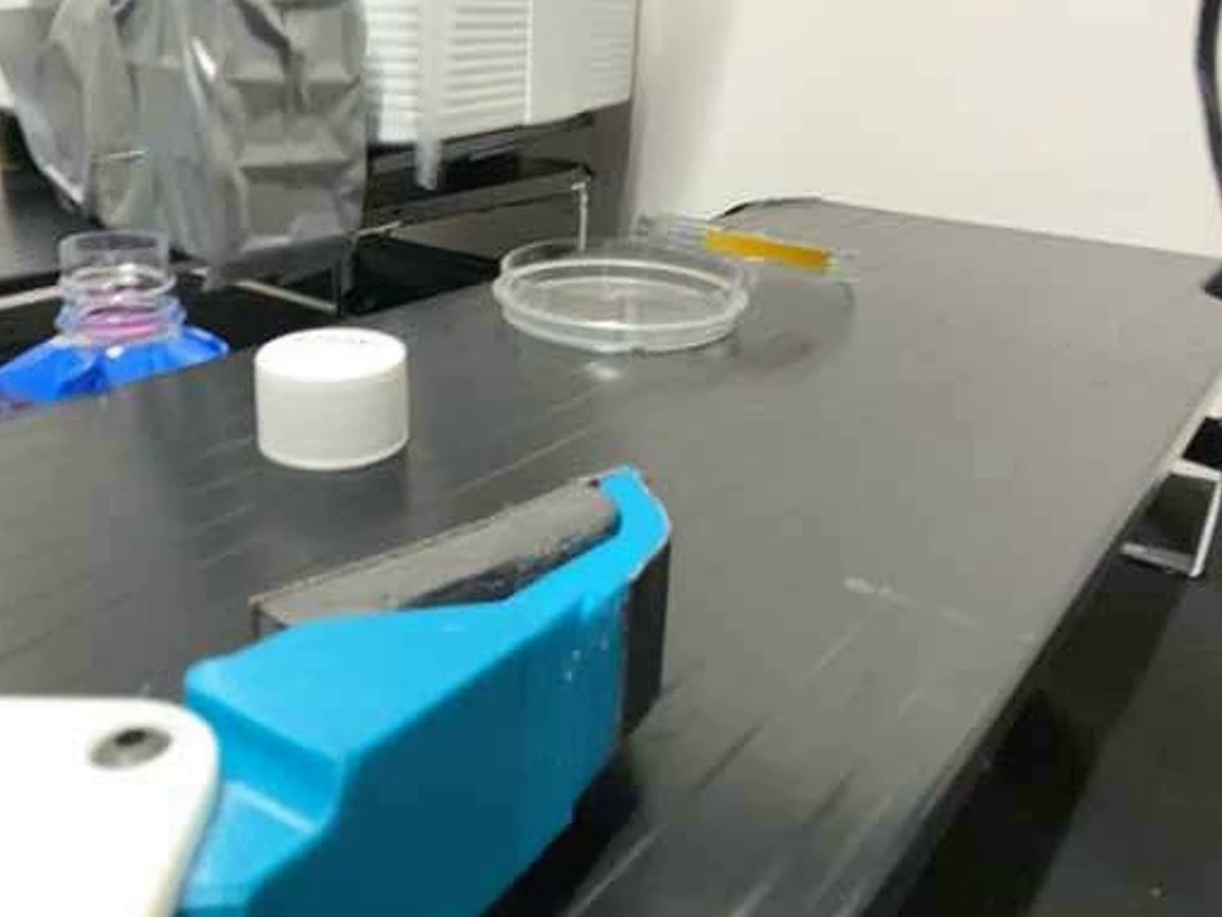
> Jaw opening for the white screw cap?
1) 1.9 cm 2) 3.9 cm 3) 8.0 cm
2)
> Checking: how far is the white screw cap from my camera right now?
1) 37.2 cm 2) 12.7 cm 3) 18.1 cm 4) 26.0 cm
4)
